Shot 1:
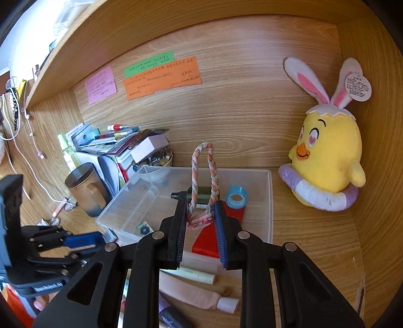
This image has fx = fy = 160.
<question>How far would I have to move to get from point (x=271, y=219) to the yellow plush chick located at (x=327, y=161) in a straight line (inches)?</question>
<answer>Taking depth into account, point (x=271, y=219) and the yellow plush chick located at (x=327, y=161) are 4.7 inches apart.</answer>
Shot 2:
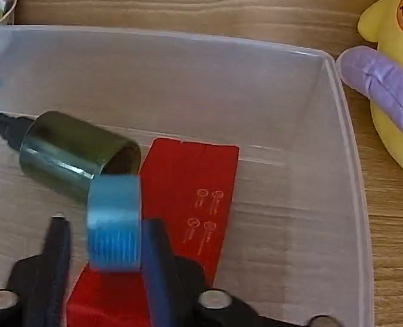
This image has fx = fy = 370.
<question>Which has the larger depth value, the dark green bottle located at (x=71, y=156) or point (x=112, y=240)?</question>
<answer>As for the dark green bottle located at (x=71, y=156) and point (x=112, y=240), the farther away is the dark green bottle located at (x=71, y=156).</answer>
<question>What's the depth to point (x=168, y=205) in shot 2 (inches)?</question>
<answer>Looking through the camera, point (x=168, y=205) in shot 2 is about 7.4 inches away.</answer>
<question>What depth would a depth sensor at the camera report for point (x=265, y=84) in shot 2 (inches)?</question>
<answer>The estimated depth of point (x=265, y=84) in shot 2 from the camera is 7.8 inches.</answer>
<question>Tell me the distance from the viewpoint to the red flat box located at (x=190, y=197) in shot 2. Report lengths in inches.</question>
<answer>The range from the camera to the red flat box located at (x=190, y=197) in shot 2 is 7.6 inches.</answer>
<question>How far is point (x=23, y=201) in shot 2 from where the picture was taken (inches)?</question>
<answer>Seen from the camera, point (x=23, y=201) in shot 2 lies at a depth of 7.7 inches.</answer>
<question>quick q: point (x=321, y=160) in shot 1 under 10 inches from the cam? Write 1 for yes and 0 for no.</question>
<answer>1</answer>
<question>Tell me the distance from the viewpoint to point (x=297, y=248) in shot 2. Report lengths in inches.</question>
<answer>The estimated depth of point (x=297, y=248) in shot 2 from the camera is 7.5 inches.</answer>
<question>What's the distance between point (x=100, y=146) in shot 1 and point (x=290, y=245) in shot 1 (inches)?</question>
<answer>Measured in 3D, the distance from point (x=100, y=146) in shot 1 to point (x=290, y=245) in shot 1 is 16.4 inches.</answer>
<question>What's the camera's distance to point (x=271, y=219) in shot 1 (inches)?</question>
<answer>The camera sees point (x=271, y=219) in shot 1 at a depth of 6.5 inches.</answer>
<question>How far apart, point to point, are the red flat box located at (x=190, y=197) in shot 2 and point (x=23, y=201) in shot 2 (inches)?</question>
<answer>The vector from the red flat box located at (x=190, y=197) in shot 2 to point (x=23, y=201) in shot 2 has a length of 3.8 inches.</answer>
